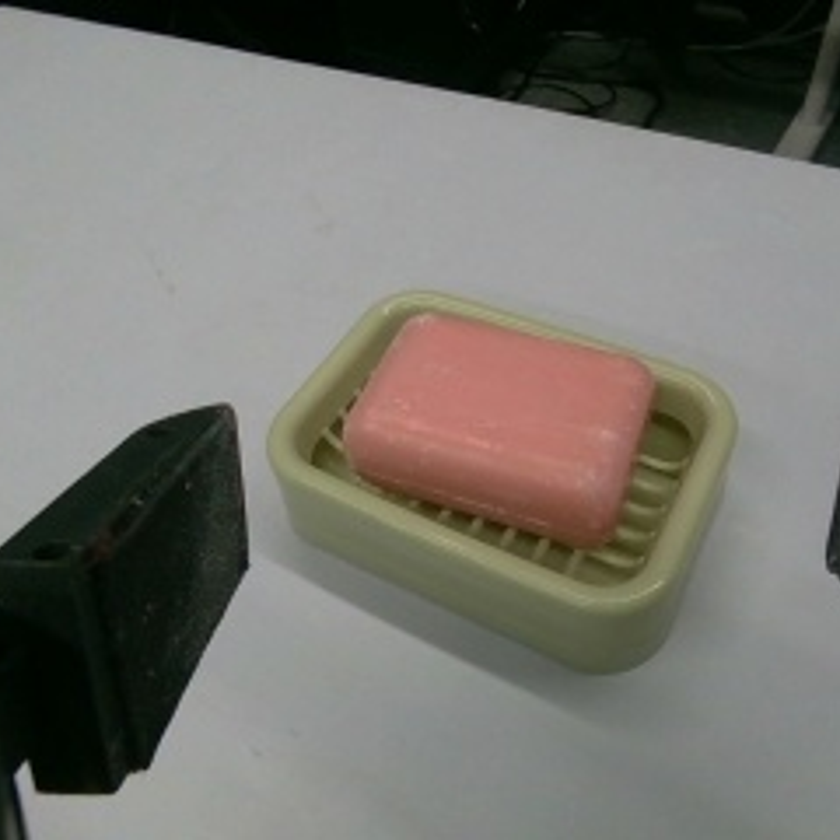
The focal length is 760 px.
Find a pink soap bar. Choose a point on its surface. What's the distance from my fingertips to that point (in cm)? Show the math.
Where the fingertips would meet: at (534, 463), depth ≈ 11.2 cm
Pink soap bar: at (498, 411), depth ≈ 20.1 cm
Ahead = object depth − fingertip depth = 20.1 − 11.2 = 8.9 cm
Right of the fingertips ≈ -0.2 cm
Down from the fingertips ≈ -0.9 cm
Straight-line distance = √(ahead² + right² + down²) = √(8.9² + (-0.2)² + (-0.9)²) = 8.9 cm
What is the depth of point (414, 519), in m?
0.198
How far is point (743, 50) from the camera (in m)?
1.778
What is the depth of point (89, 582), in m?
0.064
